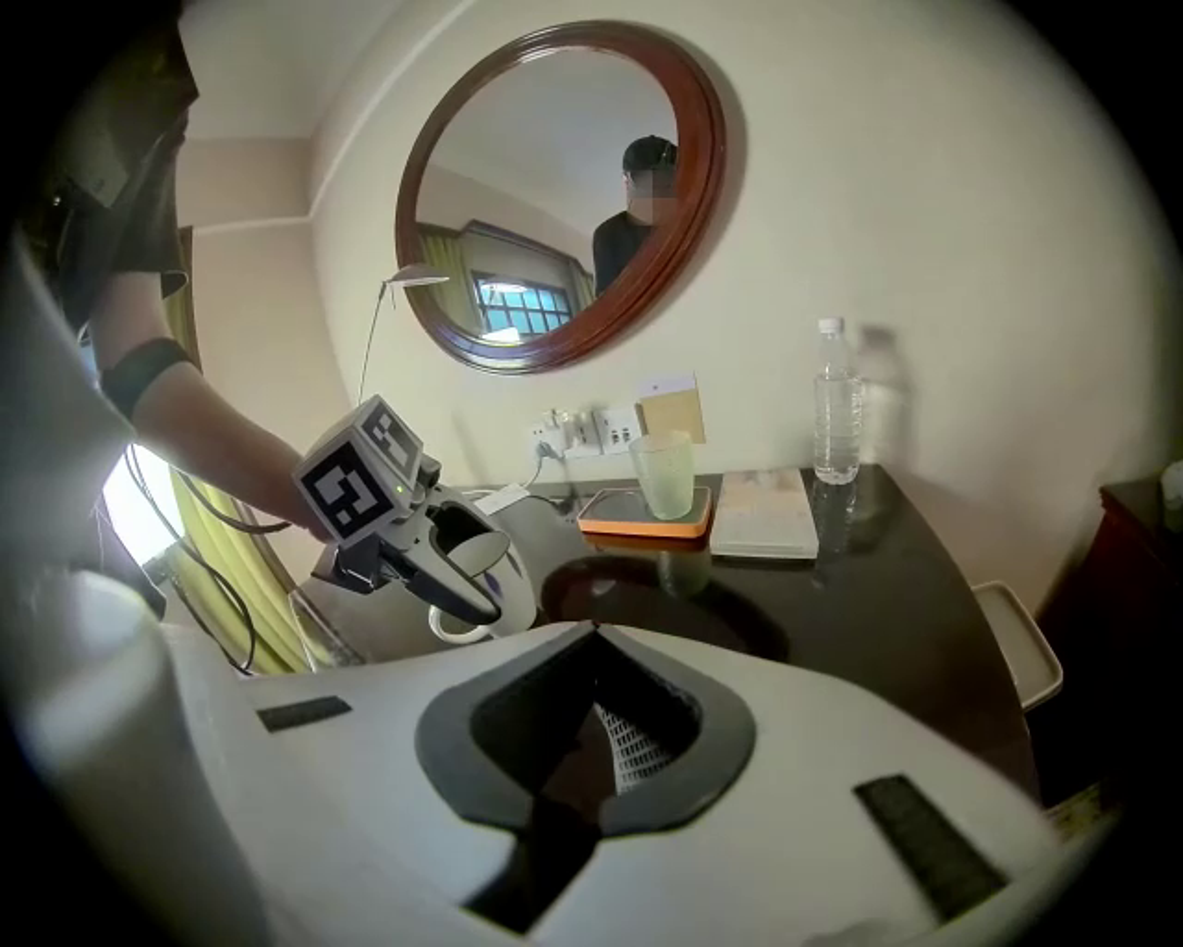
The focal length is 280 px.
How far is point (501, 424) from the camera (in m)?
0.655
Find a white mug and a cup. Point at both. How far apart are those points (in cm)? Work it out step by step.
White mug: pixel (507, 579), depth ≈ 23.3 cm
Cup: pixel (662, 461), depth ≈ 31.1 cm
Difference across the image ≈ 18.9 cm
Depth difference = 31.1 - 23.3 = 7.8 cm
Distance = √(difference across the image² + depth difference²) = √(18.9² + 7.8²) = 20.4 cm
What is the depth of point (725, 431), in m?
0.439
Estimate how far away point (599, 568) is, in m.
0.326
